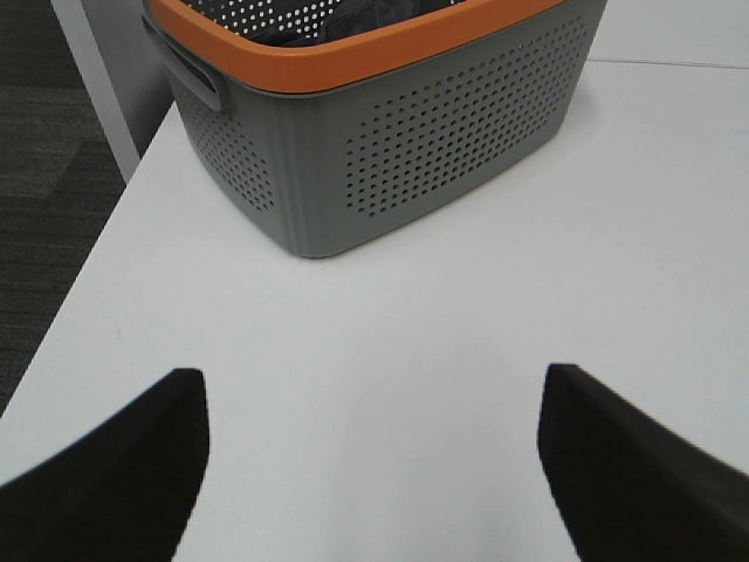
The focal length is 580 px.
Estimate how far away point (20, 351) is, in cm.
122.8
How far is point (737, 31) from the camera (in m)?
0.744
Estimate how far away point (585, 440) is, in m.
0.100
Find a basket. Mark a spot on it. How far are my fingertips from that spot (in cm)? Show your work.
Where the fingertips would meet: pixel (371, 407), depth ≈ 12.1 cm
Basket: pixel (342, 139), depth ≈ 38.2 cm
Ahead = object depth - fingertip depth = 38.2 - 12.1 = 26.1 cm
Right of the fingertips ≈ -2.0 cm
Down from the fingertips ≈ -10.8 cm
Total distance = √(ahead² + right² + down²) = √(26.1² + (-2.0)² + (-10.8)²) = 28.3 cm
